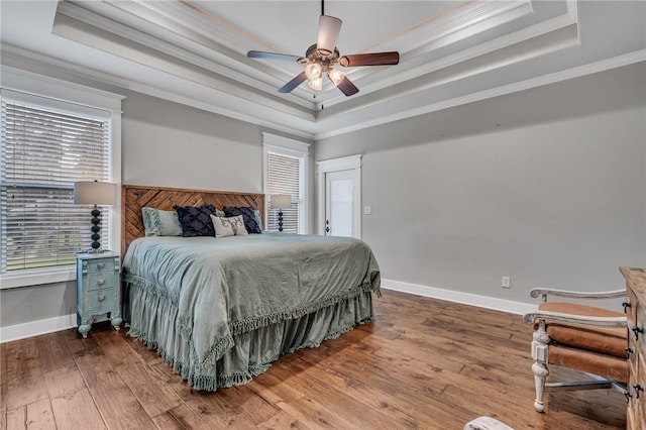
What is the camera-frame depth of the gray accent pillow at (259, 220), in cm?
417.2
